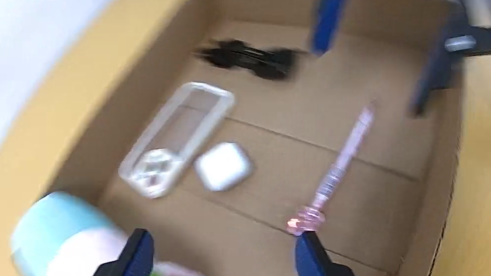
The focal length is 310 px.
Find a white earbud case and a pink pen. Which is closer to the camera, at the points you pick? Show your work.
White earbud case: pixel (222, 165), depth ≈ 30.2 cm
Pink pen: pixel (339, 166), depth ≈ 27.0 cm
Depths: 27.0 < 30.2
Closer: pink pen
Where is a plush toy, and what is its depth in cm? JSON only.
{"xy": [82, 257], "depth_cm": 21.0}
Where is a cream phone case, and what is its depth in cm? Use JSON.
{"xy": [179, 138], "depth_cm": 35.7}
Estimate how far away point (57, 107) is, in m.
0.571
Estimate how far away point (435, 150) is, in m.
0.233
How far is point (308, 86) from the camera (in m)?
0.328
